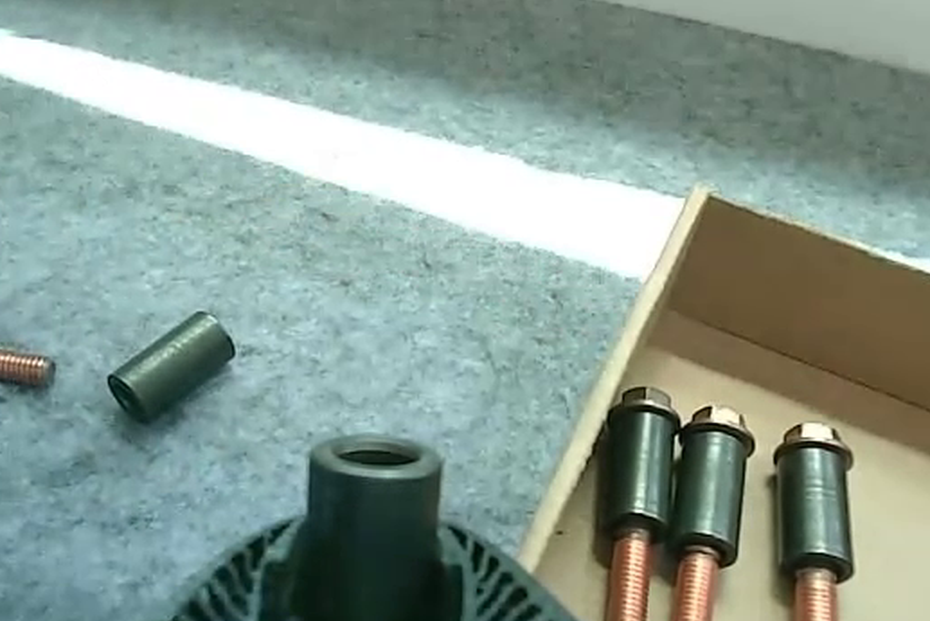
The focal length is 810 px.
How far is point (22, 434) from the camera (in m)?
0.23
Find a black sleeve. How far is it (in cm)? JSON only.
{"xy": [375, 575], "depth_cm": 11.3}
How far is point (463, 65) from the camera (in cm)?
36.5
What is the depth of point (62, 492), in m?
0.22
